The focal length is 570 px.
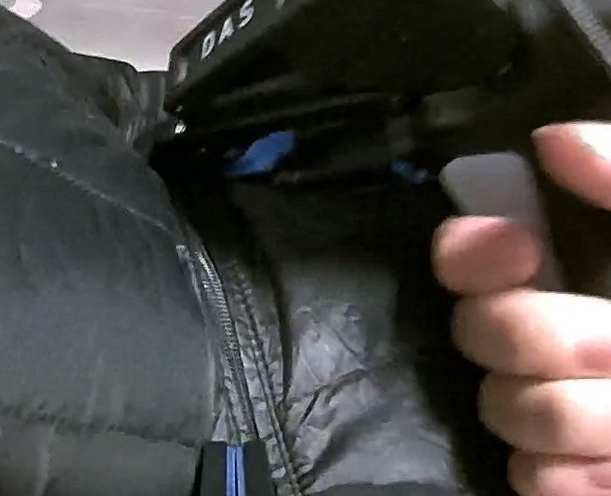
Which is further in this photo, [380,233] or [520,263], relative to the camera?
[380,233]

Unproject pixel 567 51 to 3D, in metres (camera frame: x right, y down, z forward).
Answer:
(0.046, -0.035, 0.088)

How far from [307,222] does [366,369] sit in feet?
0.14

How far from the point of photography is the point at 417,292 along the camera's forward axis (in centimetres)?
14.7

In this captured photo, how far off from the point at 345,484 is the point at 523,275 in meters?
0.06

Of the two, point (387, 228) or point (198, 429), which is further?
point (387, 228)

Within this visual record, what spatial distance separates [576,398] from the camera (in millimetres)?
98

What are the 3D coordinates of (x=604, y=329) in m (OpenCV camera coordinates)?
(0.056, 0.013, 0.096)

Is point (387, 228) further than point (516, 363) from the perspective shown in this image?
Yes

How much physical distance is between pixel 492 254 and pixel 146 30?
0.28 m

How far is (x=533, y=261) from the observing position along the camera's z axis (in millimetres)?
110

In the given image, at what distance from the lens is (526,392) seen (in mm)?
107

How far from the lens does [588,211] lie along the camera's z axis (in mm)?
108

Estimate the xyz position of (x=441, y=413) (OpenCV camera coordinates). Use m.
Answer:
(0.035, 0.040, 0.135)

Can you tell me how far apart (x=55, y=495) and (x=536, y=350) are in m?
0.09

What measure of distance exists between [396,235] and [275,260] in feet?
0.11

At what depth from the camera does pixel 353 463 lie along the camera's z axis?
0.415 ft

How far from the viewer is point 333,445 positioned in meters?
0.13

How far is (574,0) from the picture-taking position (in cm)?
8.3

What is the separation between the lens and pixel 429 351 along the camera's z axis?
0.464 ft

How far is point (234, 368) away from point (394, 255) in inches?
2.03
